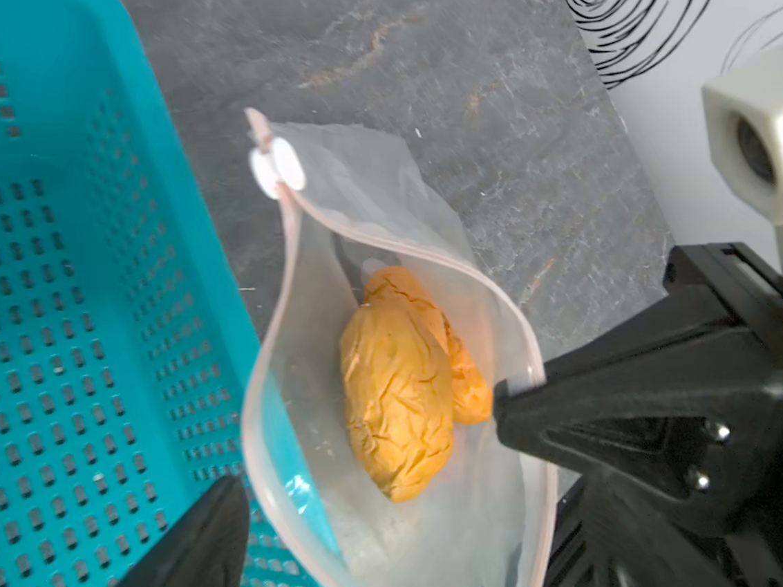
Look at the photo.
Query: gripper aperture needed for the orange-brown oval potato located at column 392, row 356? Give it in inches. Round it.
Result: My estimate is 2in.
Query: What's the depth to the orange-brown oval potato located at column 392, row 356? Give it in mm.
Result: Estimated at 221mm.
